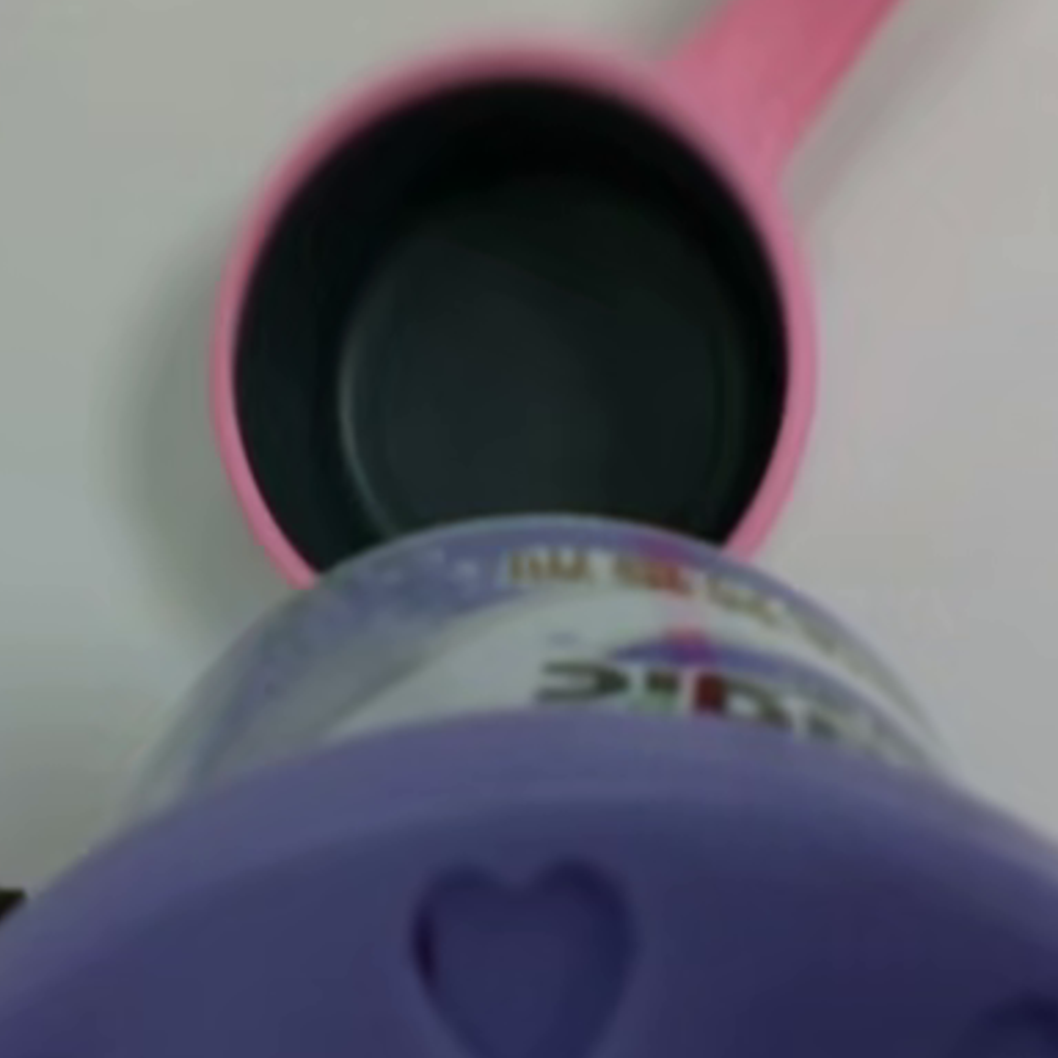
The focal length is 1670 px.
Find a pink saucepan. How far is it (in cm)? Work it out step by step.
Location: (516, 290)
Endpoints: (317, 129), (807, 287)
Apparent size = √((807 - 317)² + (287 - 129)²) = 515 px
Physical size ≈ 8.6 cm
Depth = focal length × physical size / apparent size = 1670 × 8.6 / 515 = 27.9 cm
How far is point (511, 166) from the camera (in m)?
0.30
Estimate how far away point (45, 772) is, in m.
0.32
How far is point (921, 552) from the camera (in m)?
0.30
